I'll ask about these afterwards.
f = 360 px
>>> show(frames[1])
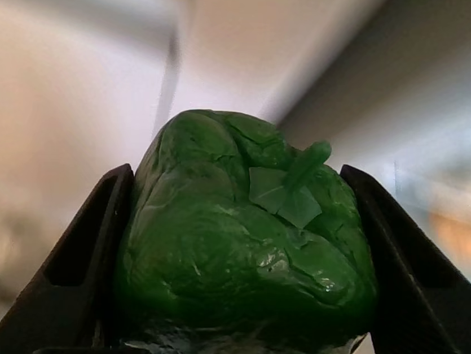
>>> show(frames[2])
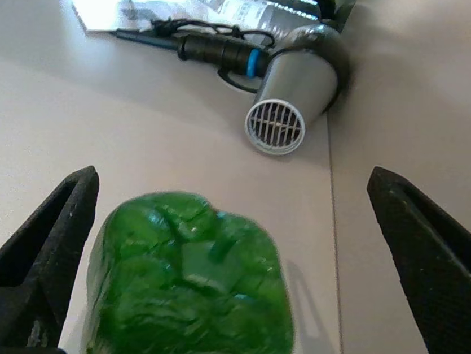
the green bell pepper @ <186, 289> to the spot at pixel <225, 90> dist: 383mm
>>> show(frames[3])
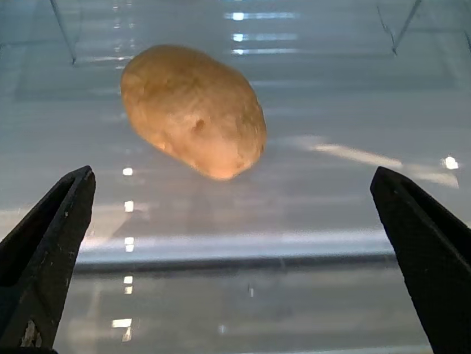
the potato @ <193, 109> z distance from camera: 211mm
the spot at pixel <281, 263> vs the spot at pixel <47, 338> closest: the spot at pixel <47, 338>
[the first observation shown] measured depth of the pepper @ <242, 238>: 71mm
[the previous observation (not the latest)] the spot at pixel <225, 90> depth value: 464mm
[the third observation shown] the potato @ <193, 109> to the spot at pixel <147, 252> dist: 110mm
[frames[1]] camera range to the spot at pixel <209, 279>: 69mm
